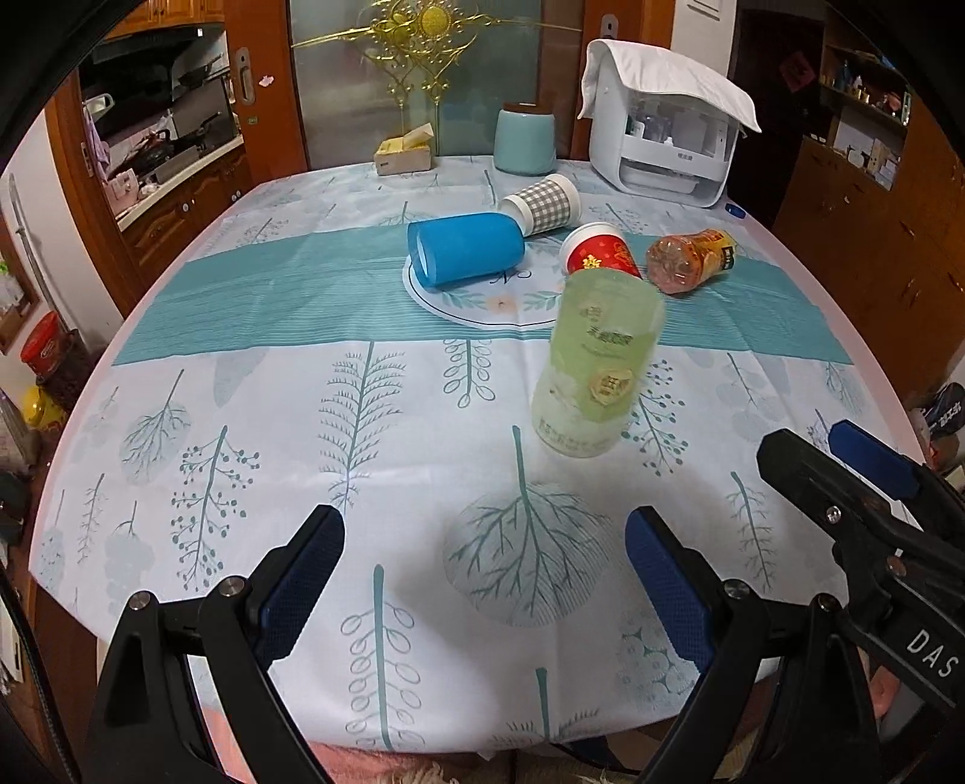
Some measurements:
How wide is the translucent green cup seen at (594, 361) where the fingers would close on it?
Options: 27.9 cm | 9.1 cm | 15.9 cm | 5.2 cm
5.2 cm
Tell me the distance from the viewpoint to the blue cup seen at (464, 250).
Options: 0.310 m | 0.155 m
0.310 m
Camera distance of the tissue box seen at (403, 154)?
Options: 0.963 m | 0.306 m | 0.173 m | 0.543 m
0.543 m
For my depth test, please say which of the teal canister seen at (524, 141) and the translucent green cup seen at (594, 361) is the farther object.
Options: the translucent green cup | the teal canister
the teal canister
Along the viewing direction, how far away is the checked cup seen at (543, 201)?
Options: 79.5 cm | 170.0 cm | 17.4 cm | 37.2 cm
37.2 cm
